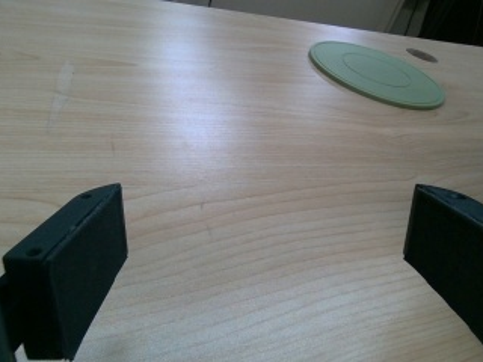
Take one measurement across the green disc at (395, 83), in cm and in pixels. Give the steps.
True span ~ 15.4 cm
Opposite edges: (312, 47), (441, 103)
Apparent span = sqrt((441 - 312)**2 + (103 - 47)**2) = 141 px
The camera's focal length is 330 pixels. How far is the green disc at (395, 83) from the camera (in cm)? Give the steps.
Depth = focal length * true span / apparent span = 330 * 15.4 / 141 = 36.0 cm
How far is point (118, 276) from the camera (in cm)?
13.4
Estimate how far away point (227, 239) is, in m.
0.160
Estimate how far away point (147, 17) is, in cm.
35.7
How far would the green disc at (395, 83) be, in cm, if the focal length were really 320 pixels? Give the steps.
Depth = focal length * true span / apparent span = 320 * 15.4 / 141 = 35.0 cm
